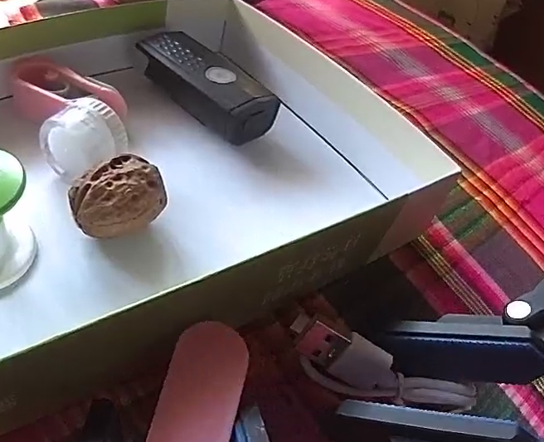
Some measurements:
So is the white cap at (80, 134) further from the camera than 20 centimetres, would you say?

nope

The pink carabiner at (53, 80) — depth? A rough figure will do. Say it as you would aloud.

nineteen centimetres

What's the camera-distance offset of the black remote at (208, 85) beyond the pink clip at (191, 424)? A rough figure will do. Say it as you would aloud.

nine centimetres

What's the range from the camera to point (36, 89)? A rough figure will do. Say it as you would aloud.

eighteen centimetres

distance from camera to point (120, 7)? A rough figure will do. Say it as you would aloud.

twenty-one centimetres

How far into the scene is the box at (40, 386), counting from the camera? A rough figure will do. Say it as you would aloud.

ten centimetres

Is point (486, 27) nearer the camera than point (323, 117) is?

nope

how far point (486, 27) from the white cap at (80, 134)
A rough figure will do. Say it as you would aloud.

eighty-nine centimetres

